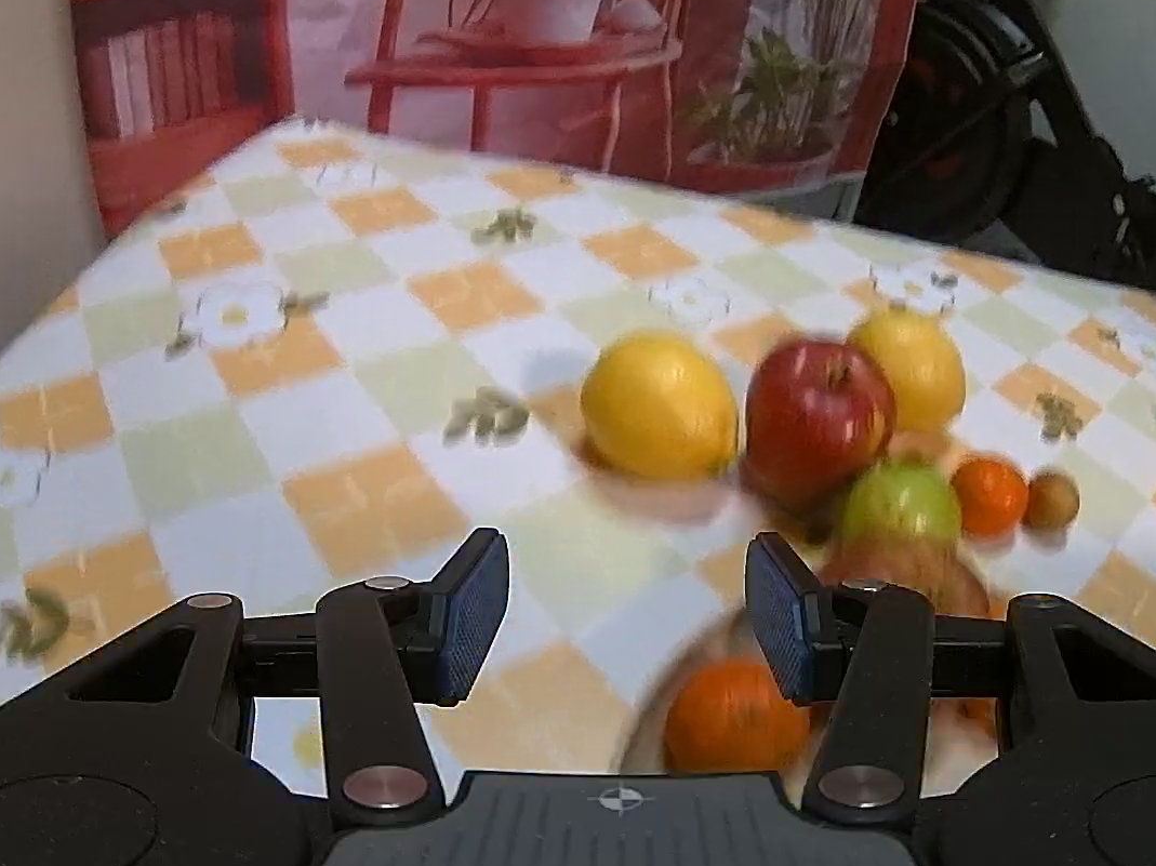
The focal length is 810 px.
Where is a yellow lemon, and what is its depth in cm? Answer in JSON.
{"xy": [906, 342], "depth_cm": 34.2}
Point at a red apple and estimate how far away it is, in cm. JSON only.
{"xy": [822, 410], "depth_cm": 29.0}
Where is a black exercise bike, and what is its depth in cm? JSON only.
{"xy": [960, 161], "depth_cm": 136.2}
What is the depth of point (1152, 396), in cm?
42.6
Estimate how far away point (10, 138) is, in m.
0.779
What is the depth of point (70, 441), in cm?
28.3
